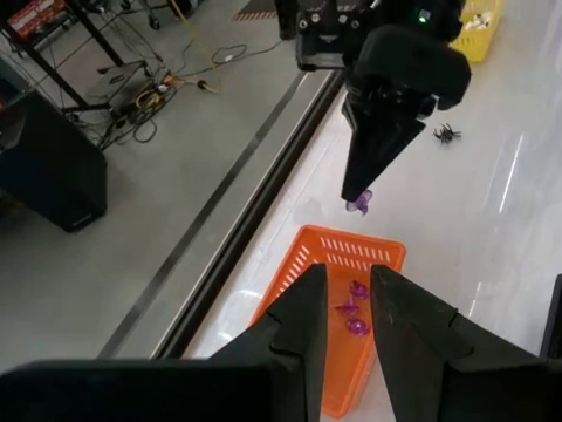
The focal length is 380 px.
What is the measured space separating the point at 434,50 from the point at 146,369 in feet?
0.700

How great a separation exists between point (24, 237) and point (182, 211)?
1.250 m

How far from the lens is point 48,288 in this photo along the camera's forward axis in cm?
213.3

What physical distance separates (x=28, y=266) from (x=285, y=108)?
1769mm

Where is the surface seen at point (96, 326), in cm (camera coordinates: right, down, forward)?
(-83.7, 52.7, 179.7)

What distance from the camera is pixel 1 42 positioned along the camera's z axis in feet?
10.321

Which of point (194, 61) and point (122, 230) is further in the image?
point (194, 61)

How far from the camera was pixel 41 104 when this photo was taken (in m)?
2.348

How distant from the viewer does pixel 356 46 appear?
0.266 m

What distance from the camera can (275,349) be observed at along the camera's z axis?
6.1 cm

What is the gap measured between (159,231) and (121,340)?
0.571m

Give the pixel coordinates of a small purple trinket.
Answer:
[360,202]

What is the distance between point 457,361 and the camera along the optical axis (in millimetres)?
55

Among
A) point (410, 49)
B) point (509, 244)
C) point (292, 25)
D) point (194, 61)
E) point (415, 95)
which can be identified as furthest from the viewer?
point (194, 61)

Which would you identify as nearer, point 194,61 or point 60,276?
point 60,276

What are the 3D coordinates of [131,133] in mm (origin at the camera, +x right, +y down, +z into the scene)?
(-1081, -568, 2872)

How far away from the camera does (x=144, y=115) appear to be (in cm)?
294.5

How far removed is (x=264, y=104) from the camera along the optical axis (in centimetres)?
236.4
